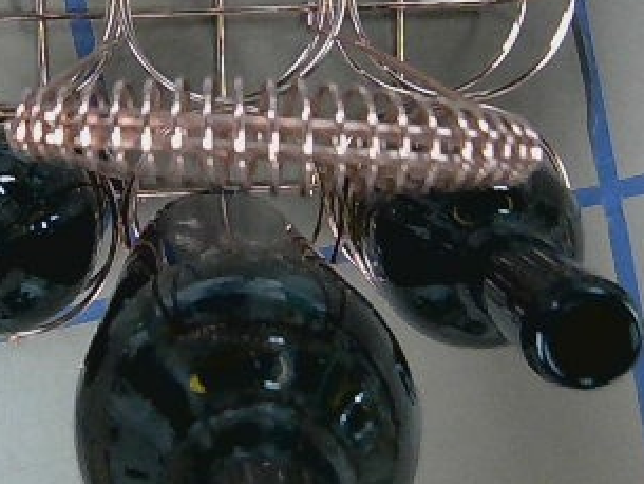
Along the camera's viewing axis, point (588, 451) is 527 millimeters out.
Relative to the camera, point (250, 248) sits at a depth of 227 millimeters.
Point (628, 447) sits 529 millimeters from the camera.
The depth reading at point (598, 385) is 248 millimeters.
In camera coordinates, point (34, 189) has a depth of 301 millimeters.
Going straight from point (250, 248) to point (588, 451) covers 351 millimeters.
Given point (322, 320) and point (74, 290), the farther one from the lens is point (74, 290).
